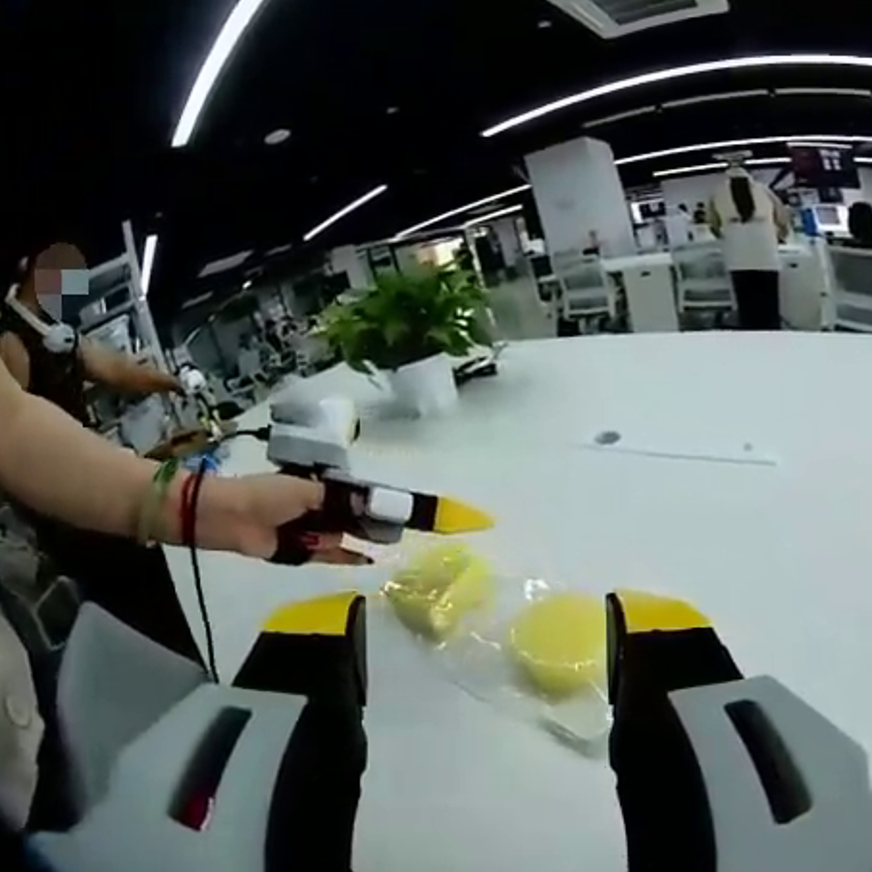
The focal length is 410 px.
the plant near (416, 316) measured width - 190 mm
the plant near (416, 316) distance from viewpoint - 801 mm
